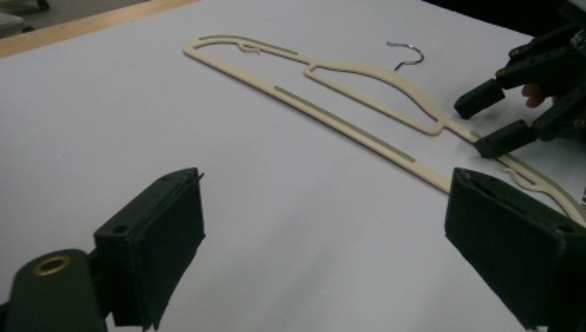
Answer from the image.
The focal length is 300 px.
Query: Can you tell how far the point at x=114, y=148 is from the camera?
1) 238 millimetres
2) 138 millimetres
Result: 1)
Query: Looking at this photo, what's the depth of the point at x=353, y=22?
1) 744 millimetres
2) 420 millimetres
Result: 2)
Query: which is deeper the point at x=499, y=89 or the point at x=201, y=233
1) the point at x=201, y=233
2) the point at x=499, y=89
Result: 2)
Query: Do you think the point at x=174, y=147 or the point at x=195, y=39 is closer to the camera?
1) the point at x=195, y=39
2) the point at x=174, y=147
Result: 2)
